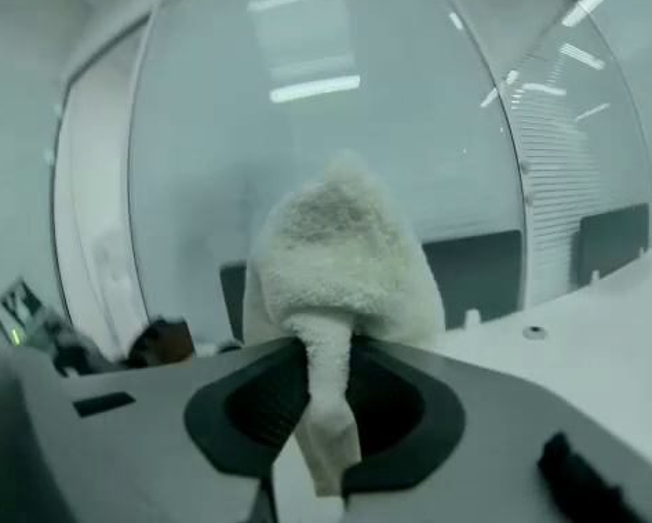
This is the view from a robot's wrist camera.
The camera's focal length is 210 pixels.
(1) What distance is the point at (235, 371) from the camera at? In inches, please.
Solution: 2.6 in
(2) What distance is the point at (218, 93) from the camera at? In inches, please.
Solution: 18.2 in
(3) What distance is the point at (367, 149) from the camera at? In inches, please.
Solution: 18.7 in
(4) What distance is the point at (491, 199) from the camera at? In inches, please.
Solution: 18.5 in
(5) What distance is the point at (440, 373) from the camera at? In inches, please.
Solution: 2.5 in
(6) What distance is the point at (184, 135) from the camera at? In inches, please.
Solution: 19.6 in
